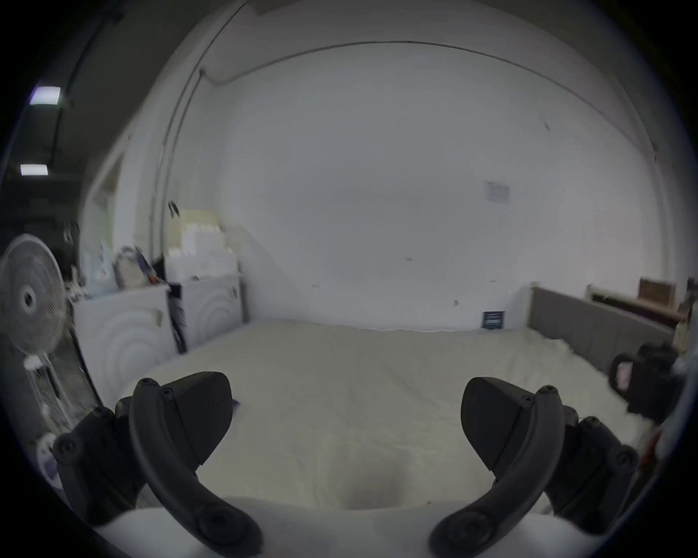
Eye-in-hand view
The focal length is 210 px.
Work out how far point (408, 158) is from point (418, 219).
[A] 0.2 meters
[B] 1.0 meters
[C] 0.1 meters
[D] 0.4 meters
[D] 0.4 meters
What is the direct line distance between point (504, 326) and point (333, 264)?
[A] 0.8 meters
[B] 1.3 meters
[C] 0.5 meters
[B] 1.3 meters
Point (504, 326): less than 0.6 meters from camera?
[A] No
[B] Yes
[A] No
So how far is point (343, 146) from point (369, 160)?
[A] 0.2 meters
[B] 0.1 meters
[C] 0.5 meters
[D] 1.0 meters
[A] 0.2 meters
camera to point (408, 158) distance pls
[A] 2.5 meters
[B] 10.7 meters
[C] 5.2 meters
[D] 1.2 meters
[D] 1.2 meters
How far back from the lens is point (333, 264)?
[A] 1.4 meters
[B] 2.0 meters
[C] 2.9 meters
[A] 1.4 meters
